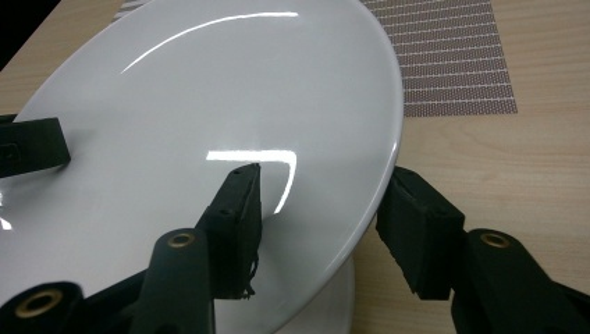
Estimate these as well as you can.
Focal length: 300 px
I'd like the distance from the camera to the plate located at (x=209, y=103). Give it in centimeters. Looks like 16 centimeters.
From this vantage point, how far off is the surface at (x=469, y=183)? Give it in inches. 7 inches from the camera.
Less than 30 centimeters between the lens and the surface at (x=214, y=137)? yes
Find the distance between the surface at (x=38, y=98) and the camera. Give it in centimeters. About 17 centimeters from the camera.
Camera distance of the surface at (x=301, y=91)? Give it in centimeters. Somewhere near 13 centimeters.
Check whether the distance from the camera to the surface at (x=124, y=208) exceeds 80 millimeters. yes
